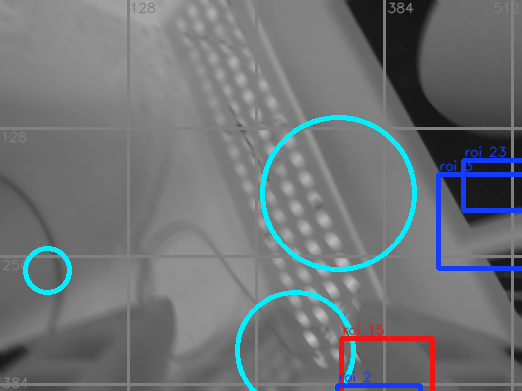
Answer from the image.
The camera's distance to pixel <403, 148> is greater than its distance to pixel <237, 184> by 13.1 centimetres.
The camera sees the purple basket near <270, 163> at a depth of 23.3 centimetres.
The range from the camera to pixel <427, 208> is 38.1 centimetres.
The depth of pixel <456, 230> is 37.2 centimetres.
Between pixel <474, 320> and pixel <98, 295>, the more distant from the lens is pixel <474, 320>.
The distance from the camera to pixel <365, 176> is 40.8 centimetres.
